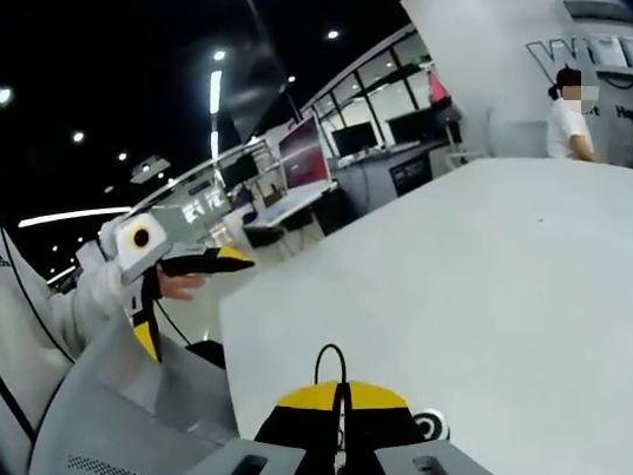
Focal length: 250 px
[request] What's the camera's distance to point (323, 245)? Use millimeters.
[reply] It's about 646 millimeters away.
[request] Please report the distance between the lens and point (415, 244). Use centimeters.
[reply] I'd say 45.3 centimeters.
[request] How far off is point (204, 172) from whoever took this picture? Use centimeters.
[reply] Depth: 433.9 centimeters.
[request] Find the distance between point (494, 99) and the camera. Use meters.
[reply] About 1.334 meters.
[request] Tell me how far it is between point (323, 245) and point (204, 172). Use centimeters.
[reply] Straight line: 447.7 centimeters.
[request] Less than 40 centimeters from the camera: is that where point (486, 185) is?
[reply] no
